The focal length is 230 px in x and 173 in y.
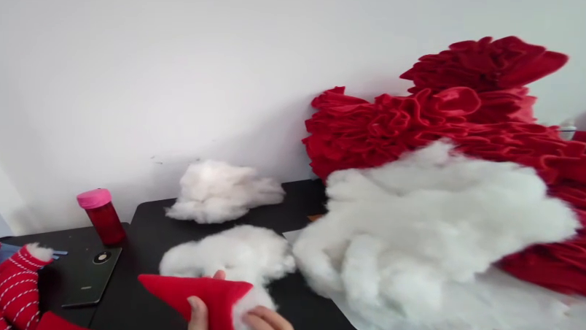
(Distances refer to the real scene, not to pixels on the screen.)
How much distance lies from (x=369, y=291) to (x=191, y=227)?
390 mm

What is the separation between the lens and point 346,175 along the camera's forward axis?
1.903 ft

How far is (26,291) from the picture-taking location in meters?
0.28

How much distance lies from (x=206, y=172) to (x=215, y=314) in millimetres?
375

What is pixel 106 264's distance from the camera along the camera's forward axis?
405 mm

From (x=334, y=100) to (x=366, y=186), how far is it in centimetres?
33.2

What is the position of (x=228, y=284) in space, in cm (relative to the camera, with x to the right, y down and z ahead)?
(-7.4, 19.0, 27.6)

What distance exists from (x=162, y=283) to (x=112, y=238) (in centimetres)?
33.6

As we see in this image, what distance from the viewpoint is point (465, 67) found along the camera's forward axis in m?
0.67

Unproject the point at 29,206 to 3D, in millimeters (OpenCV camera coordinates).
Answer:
(-798, 192, 485)

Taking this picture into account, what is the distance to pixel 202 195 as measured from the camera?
57.1 centimetres

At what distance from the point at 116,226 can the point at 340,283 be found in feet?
1.59

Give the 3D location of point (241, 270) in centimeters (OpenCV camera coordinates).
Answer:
(-8.2, 23.3, 39.3)

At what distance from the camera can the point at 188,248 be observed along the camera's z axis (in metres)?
0.44

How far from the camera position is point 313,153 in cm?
75.5

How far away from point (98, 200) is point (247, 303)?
40.3 centimetres

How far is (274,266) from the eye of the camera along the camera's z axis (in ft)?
1.39

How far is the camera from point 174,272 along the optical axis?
1.259ft
